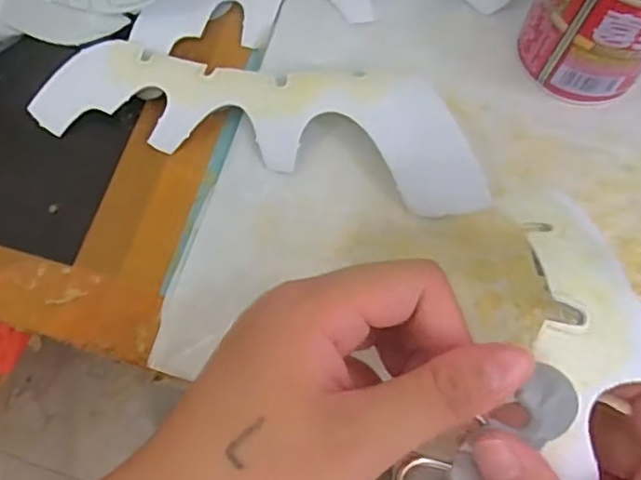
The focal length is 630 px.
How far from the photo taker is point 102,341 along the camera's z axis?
26.8cm

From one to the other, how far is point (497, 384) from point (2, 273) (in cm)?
22.0

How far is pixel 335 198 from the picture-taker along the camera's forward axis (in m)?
0.300

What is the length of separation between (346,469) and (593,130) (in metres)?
0.233

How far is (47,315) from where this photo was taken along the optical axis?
0.272m

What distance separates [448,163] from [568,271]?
9.7 cm

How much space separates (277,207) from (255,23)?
10.7 cm

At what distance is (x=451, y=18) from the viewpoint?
1.125ft

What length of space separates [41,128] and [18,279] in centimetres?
7.6

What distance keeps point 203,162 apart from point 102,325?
0.090 metres

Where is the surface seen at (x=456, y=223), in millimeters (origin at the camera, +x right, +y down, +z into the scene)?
(62, -7, 291)

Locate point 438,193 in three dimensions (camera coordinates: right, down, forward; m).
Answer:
(0.054, -0.021, 0.291)

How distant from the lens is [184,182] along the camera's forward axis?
11.79 inches

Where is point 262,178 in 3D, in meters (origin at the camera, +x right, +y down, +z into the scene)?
(-0.028, -0.029, 0.297)

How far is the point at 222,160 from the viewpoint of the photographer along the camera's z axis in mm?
303

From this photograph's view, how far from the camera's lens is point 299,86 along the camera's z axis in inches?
12.08

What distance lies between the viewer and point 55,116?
0.304 metres

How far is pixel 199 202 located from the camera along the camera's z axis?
11.63 inches

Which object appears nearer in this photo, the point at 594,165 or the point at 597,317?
the point at 597,317

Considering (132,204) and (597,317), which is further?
(132,204)

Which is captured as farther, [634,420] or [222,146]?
[222,146]
